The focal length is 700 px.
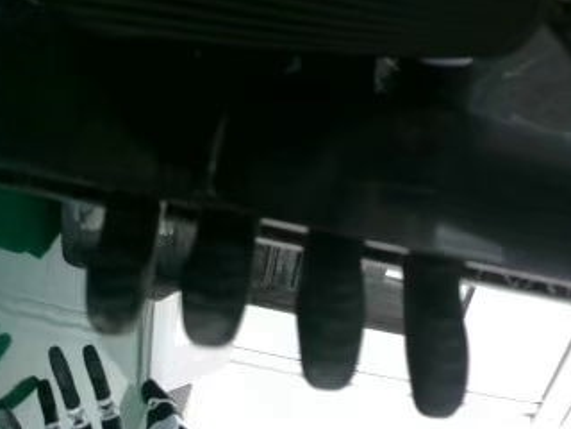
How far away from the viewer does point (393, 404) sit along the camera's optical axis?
825 millimetres

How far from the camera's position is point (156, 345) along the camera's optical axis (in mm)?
741

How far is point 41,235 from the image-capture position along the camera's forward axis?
15.29 inches

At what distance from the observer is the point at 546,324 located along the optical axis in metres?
0.761

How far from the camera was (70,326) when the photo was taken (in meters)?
0.480

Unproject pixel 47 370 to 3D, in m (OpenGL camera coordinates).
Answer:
(-0.161, -0.106, -0.449)

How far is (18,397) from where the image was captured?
16.06 inches

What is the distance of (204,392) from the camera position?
0.835 meters

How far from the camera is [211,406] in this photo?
841mm

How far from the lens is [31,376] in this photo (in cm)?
42.2
